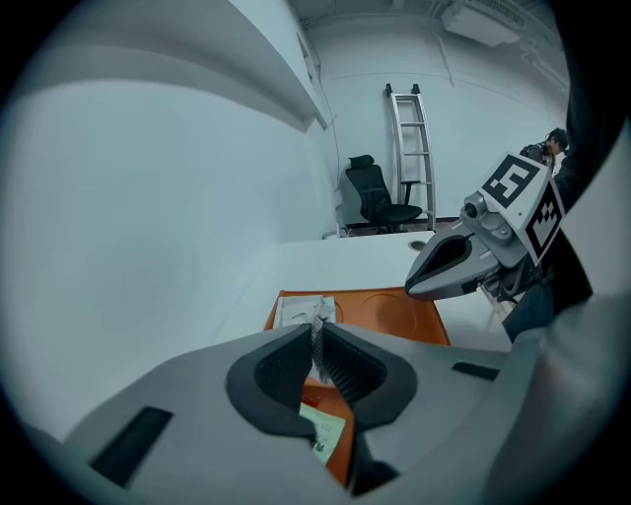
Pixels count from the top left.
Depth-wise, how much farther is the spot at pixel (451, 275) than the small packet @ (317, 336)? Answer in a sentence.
Relative to the camera, the spot at pixel (451, 275) is deeper than the small packet @ (317, 336) by 20 millimeters.
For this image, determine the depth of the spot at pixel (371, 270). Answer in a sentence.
In camera coordinates, the spot at pixel (371, 270) has a depth of 376 millimeters.
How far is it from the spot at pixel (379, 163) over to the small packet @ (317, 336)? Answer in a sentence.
The vector from the spot at pixel (379, 163) to the small packet @ (317, 336) has a length of 2198 millimeters.
